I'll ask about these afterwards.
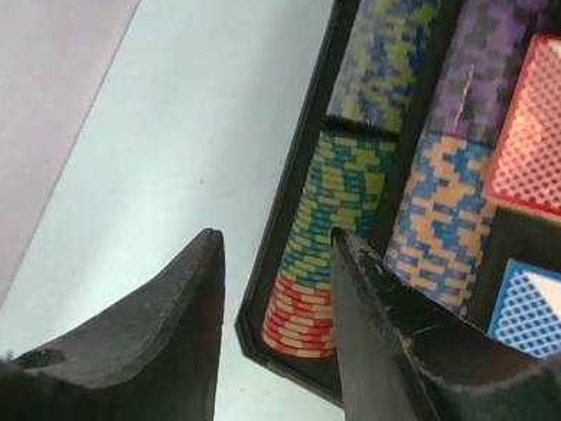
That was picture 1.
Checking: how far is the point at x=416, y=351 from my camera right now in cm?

Close to 7.7 cm.

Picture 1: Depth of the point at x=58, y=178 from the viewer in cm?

The point at x=58, y=178 sits about 51.2 cm away.

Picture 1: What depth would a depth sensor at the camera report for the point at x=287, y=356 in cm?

That's 29.2 cm.

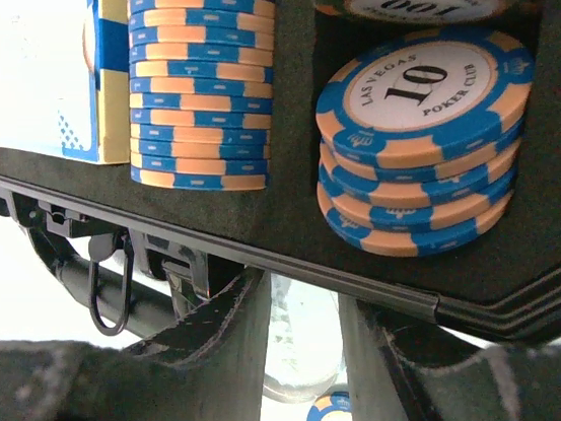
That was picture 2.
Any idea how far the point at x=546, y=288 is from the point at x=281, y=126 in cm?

Somewhere around 5.9 cm.

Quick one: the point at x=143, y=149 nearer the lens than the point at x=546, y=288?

no

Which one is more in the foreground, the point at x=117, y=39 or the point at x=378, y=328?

That's the point at x=378, y=328.

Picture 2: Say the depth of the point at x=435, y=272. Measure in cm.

7.8 cm or so.

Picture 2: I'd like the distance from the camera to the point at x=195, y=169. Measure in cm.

9.4 cm from the camera.

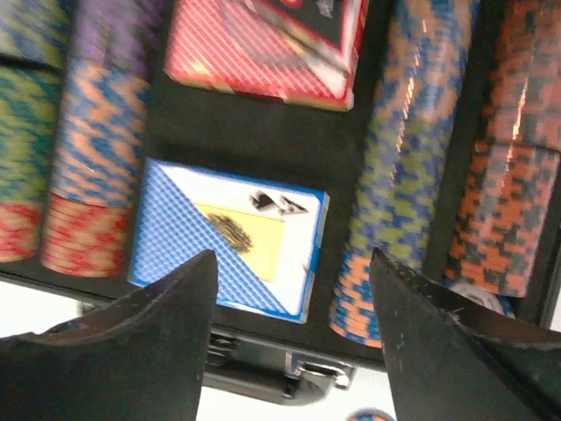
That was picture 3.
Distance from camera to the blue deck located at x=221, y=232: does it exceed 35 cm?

no

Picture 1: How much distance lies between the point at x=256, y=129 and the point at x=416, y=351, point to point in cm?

roughly 32.6 cm

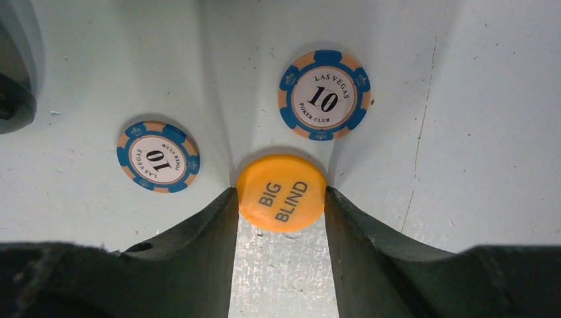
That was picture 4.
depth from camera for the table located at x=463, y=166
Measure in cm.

Depth: 14.2 cm.

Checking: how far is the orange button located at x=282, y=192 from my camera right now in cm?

Somewhere near 14.5 cm.

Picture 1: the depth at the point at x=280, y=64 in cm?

Around 39.0 cm.

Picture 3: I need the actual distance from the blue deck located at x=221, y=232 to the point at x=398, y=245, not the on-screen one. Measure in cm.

Somewhere around 8.5 cm.

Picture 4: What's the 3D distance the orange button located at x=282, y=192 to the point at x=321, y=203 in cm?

I get 2.2 cm.

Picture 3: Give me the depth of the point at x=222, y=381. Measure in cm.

It's roughly 23.5 cm from the lens.

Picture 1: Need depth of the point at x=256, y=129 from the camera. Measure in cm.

Close to 39.4 cm.

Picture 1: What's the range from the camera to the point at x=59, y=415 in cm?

Estimated at 4.5 cm.

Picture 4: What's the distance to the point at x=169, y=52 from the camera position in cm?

It's about 11.6 cm away.

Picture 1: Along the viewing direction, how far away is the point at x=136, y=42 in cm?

Roughly 47.5 cm from the viewpoint.

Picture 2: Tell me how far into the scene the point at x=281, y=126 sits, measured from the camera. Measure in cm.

Looks like 9.5 cm.

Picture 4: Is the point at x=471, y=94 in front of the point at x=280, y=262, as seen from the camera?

yes

